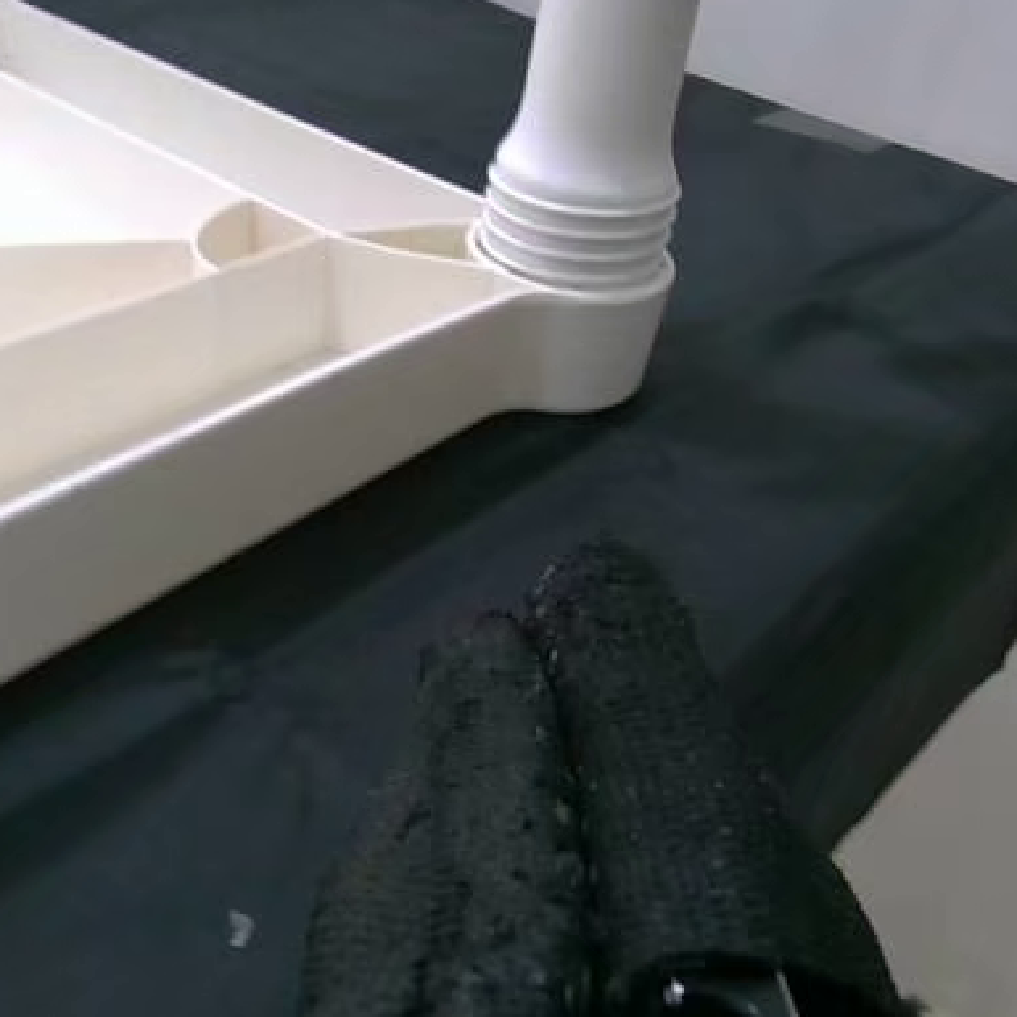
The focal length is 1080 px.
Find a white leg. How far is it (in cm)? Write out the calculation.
Pixel: (585, 186)
Edges: (526, 83), (674, 111)
Size in pixels = √((674 - 526)² + (111 - 83)²) = 151 px
Real size ≈ 3.8 cm
Depth = focal length · real size / size in pixels = 1080 · 3.8 / 151 = 27.2 cm
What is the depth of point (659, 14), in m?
0.255
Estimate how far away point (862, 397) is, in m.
0.348
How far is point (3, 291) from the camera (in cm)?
27.6
